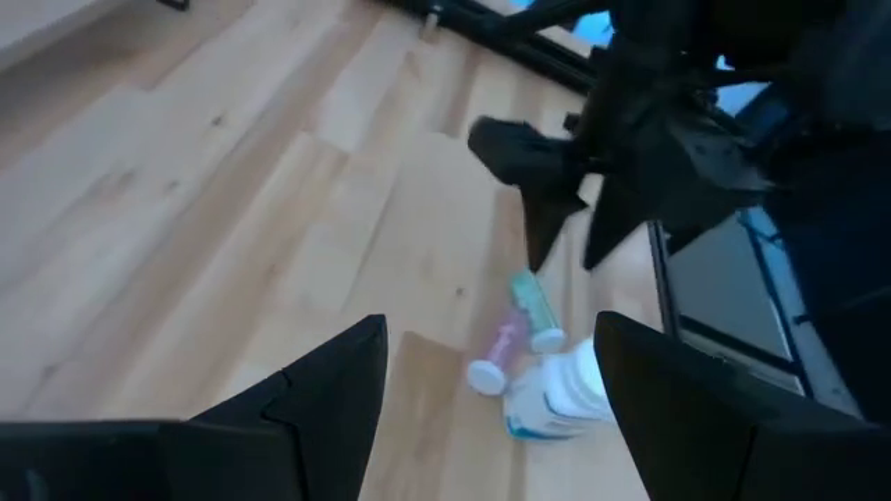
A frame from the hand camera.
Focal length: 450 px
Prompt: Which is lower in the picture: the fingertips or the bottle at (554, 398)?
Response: the bottle at (554, 398)

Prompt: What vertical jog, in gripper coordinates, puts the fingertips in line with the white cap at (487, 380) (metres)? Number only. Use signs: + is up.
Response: -0.127

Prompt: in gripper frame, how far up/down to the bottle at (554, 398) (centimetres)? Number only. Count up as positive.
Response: -10.8

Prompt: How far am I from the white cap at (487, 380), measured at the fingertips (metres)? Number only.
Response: 0.204

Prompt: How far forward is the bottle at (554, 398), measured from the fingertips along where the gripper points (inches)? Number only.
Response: 4.5

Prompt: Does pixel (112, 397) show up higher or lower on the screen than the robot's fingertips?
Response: lower

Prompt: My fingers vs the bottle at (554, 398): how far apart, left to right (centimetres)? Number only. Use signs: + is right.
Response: +4.9

